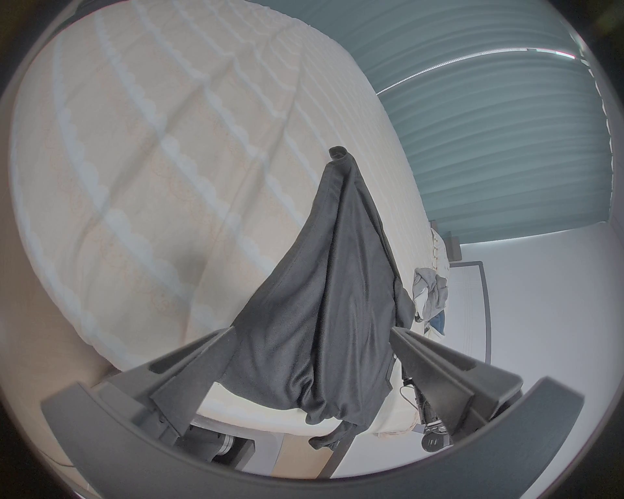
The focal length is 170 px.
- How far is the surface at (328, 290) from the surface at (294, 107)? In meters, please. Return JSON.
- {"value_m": 0.298}
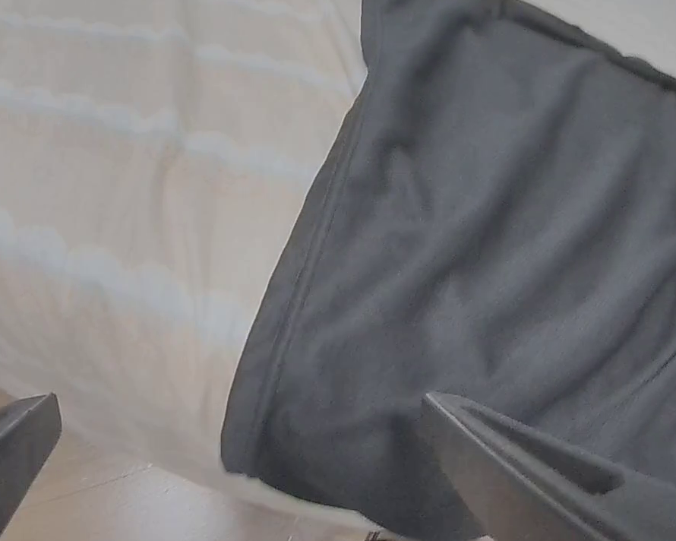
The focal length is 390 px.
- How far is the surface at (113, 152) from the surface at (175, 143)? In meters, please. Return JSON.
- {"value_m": 0.029}
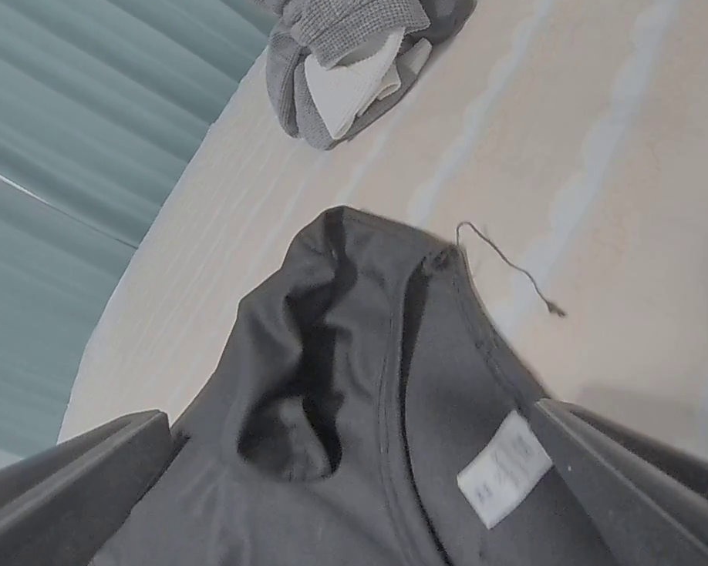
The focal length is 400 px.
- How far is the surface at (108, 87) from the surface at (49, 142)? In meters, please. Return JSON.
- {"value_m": 0.309}
